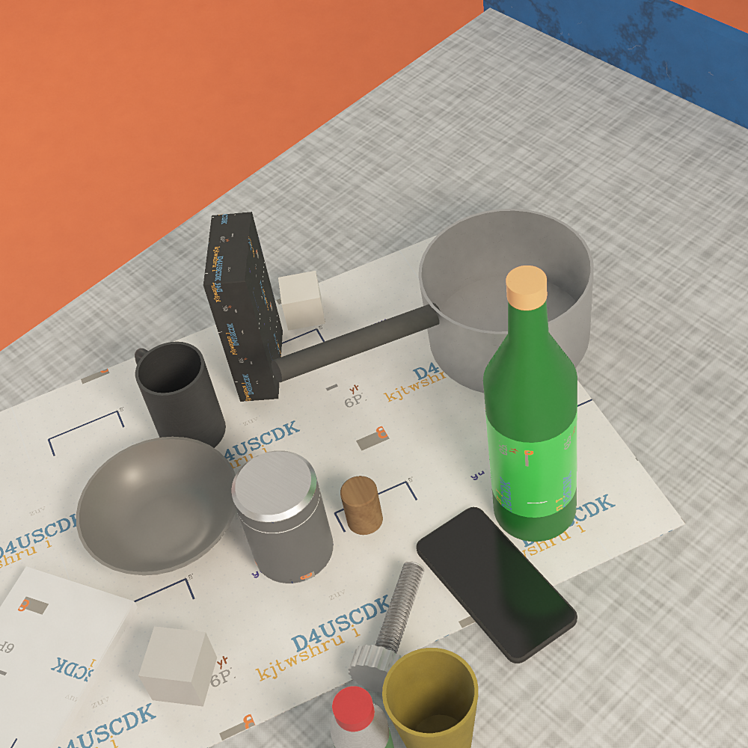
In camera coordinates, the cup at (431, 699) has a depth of 103.1 cm.
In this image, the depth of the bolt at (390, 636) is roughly 106.5 cm.
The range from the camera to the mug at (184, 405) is 119.3 cm.
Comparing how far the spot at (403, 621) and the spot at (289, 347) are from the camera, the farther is the spot at (289, 347).
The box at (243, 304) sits 118.0 cm from the camera.
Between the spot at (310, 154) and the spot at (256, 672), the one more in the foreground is the spot at (256, 672).
